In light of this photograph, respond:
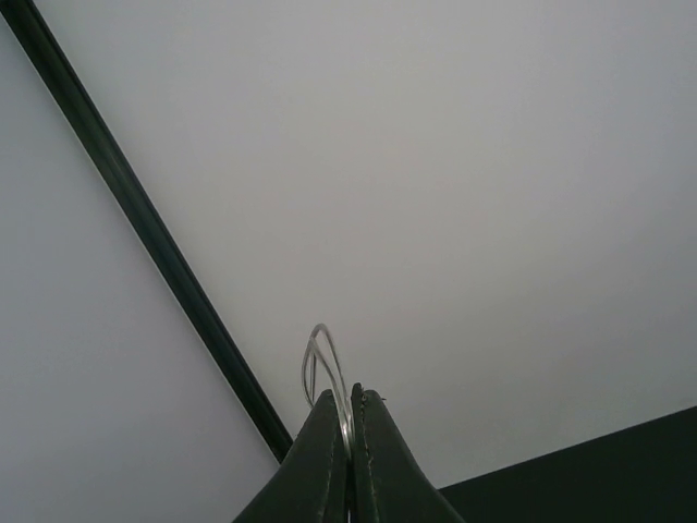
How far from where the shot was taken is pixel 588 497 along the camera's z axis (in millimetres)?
633

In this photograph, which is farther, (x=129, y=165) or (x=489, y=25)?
(x=129, y=165)

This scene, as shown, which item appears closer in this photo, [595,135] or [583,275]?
[595,135]

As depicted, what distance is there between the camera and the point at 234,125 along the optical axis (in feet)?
1.90

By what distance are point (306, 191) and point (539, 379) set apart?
18.66 inches

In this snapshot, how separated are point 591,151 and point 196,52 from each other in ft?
1.78

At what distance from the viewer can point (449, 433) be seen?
722mm

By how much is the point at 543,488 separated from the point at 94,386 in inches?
26.15

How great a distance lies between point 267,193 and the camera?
23.88 inches

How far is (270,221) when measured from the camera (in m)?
0.62

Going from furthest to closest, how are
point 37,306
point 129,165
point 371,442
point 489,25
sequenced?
point 129,165
point 489,25
point 37,306
point 371,442

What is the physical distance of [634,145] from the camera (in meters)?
0.57

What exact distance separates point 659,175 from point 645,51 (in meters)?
0.16

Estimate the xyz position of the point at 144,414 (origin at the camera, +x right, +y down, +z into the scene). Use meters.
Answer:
(-0.230, 0.168, 0.473)

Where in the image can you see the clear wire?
[326,365]

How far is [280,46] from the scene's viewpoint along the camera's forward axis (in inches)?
21.48

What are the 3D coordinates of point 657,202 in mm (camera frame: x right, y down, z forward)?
(430, -87, 591)

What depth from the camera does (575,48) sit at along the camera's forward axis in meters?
0.53
